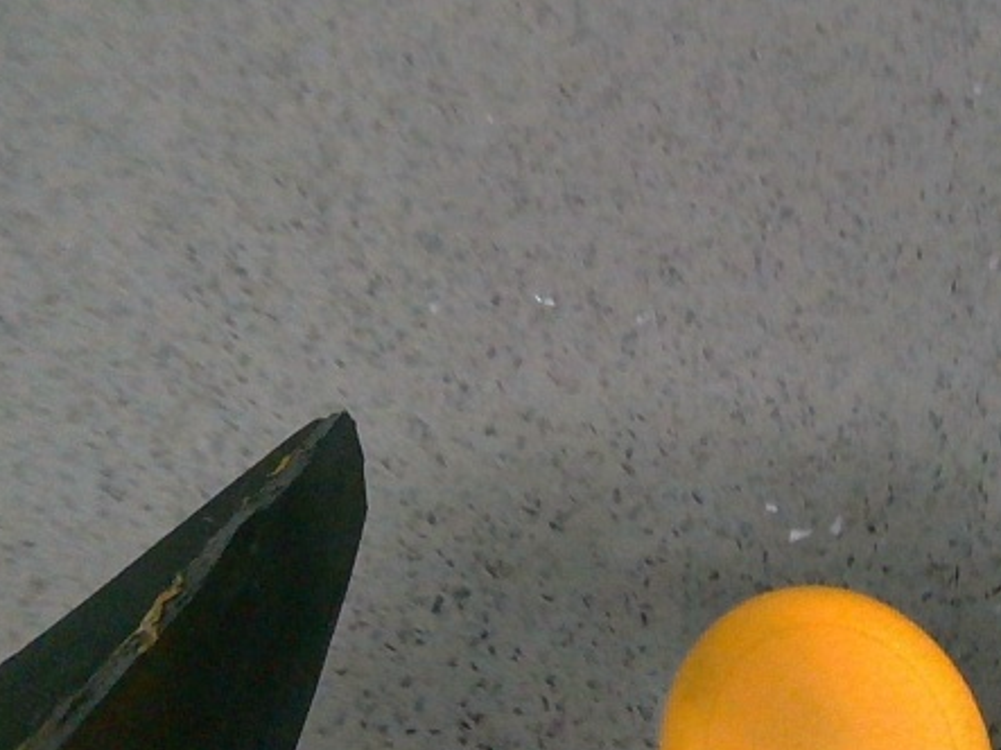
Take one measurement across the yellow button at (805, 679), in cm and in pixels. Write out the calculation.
True size ≈ 3.4 cm
Opposite edges: (674, 679), (965, 679)
Apparent size = 965 - 674 = 291 px
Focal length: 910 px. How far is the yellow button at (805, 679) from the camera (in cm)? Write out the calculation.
Depth = focal length · true size / apparent size = 910 · 3.4 / 291 = 10.6 cm
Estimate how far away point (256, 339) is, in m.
0.215
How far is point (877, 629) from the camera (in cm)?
10.7
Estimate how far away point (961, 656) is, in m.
0.174
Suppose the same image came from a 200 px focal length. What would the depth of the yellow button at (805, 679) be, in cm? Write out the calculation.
Depth = focal length · true size / apparent size = 200 · 3.4 / 291 = 2.3 cm
